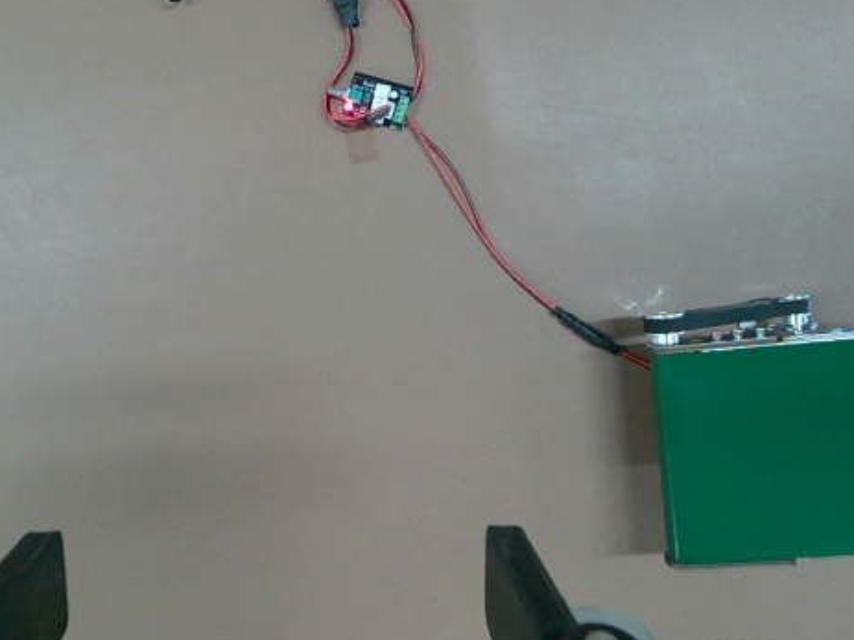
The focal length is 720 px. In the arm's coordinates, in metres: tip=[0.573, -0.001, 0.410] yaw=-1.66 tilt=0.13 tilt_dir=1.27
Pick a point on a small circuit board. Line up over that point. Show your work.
Small circuit board: at (375, 96)
Where the gripper would land: (378, 320)
Error right in the picture ≈ 0.000 m
Error up in the picture ≈ 0.178 m
Picture right, in the arm's axes = (cos(yaw), sin(yaw)) = (cos(-1.66), sin(-1.66)) = (-0.089, -0.996)
Picture up, in the arm's axes = (-sin(yaw), cos(yaw)) = (0.996, -0.089)
Move = error right × picture right + error up × picture up = 0.000 × (-0.089, -0.996) + 0.178 × (0.996, -0.089) = (0.177, -0.016) m
Goal = tip + move = (0.573, -0.001) + (0.177, -0.016) = (0.750, -0.017) m
Distance to move = √(0.177² + (-0.016)²) = 0.178 m
Lined up before moving (within 0.02 m)? 0.178 ≥ 0.02, so no
